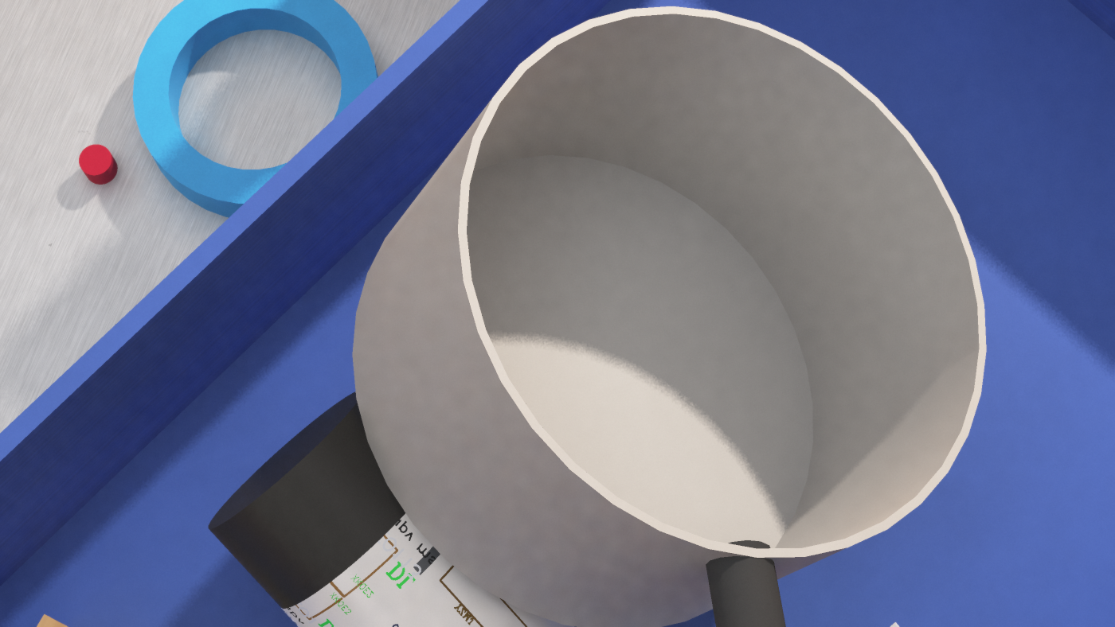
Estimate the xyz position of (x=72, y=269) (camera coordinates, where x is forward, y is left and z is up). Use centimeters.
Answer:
(92.4, 21.4, 1.9)

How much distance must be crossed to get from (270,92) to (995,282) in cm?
33.3

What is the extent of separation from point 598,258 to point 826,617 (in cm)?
18.7

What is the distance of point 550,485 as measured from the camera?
66.7 cm

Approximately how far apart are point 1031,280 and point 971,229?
34 millimetres

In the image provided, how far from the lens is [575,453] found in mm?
784

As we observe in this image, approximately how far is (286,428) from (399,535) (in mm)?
165

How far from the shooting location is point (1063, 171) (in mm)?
929

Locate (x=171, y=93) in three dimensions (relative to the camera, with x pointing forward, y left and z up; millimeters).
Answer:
(927, 171, 97)

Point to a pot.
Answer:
[669,326]

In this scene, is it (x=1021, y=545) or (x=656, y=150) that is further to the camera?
(x=1021, y=545)

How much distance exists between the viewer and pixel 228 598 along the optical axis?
88.2 centimetres

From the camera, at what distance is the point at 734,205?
2.747 ft

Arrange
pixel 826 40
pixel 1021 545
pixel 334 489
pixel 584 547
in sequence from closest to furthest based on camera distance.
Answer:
pixel 584 547 < pixel 334 489 < pixel 1021 545 < pixel 826 40

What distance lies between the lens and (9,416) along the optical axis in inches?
35.70

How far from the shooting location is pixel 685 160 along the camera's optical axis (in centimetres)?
82.8

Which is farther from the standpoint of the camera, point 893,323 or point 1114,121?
point 1114,121

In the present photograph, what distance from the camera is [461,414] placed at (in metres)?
0.69
